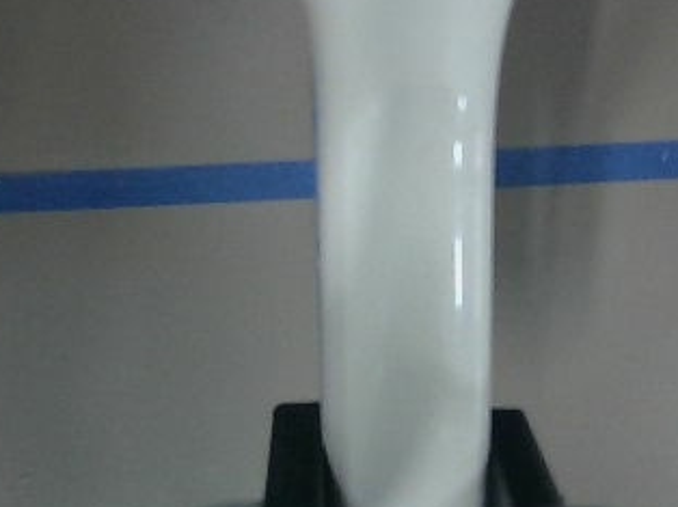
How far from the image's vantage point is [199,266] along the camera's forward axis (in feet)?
0.749

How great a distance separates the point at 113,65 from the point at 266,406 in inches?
3.89

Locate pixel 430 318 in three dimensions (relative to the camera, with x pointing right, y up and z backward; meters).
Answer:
(0.012, -0.009, -0.135)

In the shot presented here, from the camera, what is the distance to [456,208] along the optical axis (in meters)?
0.134

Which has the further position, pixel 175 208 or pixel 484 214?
pixel 175 208

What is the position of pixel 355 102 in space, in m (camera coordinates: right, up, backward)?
(0.002, 0.020, -0.132)

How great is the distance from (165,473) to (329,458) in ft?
0.445

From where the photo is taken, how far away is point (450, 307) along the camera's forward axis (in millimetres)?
135

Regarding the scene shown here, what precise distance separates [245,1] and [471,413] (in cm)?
9.6

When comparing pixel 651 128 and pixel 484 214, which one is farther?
pixel 651 128

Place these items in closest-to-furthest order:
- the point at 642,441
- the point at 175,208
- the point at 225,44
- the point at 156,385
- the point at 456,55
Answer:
the point at 456,55
the point at 225,44
the point at 175,208
the point at 156,385
the point at 642,441

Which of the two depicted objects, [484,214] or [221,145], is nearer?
[484,214]

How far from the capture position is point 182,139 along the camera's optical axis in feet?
0.686

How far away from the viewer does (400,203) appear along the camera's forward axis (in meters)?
0.133

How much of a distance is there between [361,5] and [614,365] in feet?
0.509

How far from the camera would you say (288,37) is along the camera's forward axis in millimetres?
198

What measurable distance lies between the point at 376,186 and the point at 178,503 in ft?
0.551

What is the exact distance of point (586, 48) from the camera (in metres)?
0.203

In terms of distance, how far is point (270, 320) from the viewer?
239 mm

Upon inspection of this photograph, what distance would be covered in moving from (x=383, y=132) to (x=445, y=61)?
0.040 ft

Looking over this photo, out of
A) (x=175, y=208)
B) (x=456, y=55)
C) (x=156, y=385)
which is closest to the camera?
(x=456, y=55)

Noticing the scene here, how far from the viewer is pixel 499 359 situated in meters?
0.252

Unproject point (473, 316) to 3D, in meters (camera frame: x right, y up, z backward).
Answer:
(0.018, -0.008, -0.137)
